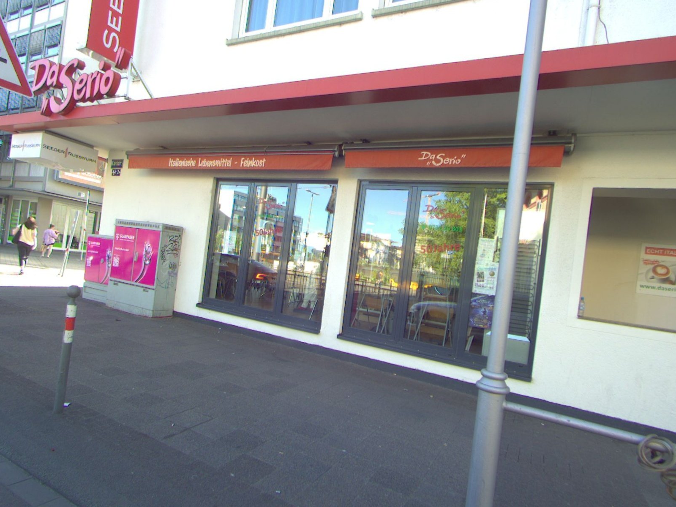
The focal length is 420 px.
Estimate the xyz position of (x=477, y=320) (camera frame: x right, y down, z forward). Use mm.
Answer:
(1859, 863, 5643)

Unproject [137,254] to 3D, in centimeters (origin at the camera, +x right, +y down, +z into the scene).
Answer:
(-387, 3, 788)

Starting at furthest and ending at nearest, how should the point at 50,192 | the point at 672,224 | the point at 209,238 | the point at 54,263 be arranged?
1. the point at 50,192
2. the point at 54,263
3. the point at 209,238
4. the point at 672,224

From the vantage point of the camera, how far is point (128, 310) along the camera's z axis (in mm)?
7893

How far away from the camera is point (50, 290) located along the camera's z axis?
970 cm

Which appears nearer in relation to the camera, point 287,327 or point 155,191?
point 287,327

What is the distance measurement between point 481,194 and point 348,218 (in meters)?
1.94

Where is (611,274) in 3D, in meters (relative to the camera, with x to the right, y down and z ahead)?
(4.23, 0.31, 6.67)

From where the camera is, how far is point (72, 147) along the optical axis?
8807 mm

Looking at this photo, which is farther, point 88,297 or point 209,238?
point 88,297

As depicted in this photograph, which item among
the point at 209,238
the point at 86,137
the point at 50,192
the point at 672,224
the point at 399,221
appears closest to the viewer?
the point at 672,224

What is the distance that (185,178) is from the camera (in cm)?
819

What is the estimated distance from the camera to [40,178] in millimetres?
23990

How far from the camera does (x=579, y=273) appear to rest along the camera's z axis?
16.7 ft

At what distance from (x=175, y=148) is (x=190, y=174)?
2.12 feet

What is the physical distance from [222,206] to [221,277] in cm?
174

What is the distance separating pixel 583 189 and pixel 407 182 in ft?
7.16

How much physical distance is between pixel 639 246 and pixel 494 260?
8.63 ft

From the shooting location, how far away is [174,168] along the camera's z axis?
307 inches

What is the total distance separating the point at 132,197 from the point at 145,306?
2.61 metres

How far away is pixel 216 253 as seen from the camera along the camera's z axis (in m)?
8.04

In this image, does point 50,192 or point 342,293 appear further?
point 50,192

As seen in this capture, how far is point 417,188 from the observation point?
6085 millimetres
